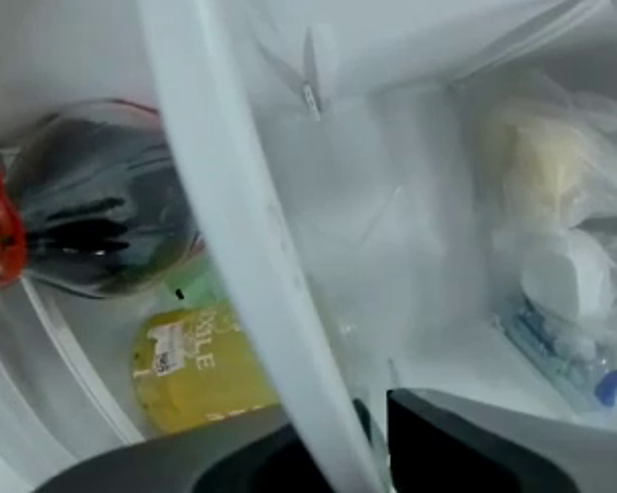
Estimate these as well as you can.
**Question:** Q: distance between pixel (433, 342) and the yellow drink bottle near (191, 362) in metres?
**Answer:** ~0.389 m

**Question:** What's the range from the camera to the yellow drink bottle near (191, 362) in metres?
**Answer:** ~0.189 m

**Question:** From this vantage point, how far off is pixel (615, 318) in metres?
**Answer:** ~0.209 m

**Question:** What distance is pixel (355, 239) from the camera at in metres?
**Answer:** ~0.409 m

**Question:** What's the z-distance of pixel (395, 17) from the camera in metres?
**Answer:** ~0.149 m

**Question:** please estimate depth for pixel (134, 217)
(in metres)
**Answer:** ~0.154 m

**Question:** Along the viewing direction, how far away is pixel (104, 249) in metres?
**Answer:** ~0.144 m

